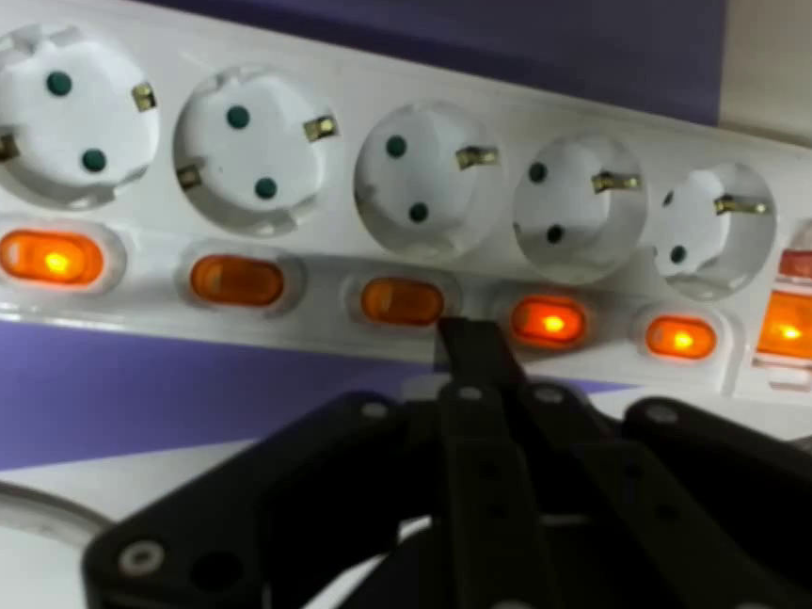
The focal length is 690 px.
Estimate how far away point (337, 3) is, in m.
0.192
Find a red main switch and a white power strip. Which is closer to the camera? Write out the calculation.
Red main switch: pixel (792, 326), depth ≈ 20.7 cm
White power strip: pixel (344, 219), depth ≈ 16.7 cm
Depths: 16.7 < 20.7
Answer: white power strip
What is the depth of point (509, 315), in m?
0.183
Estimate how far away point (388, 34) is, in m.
0.197
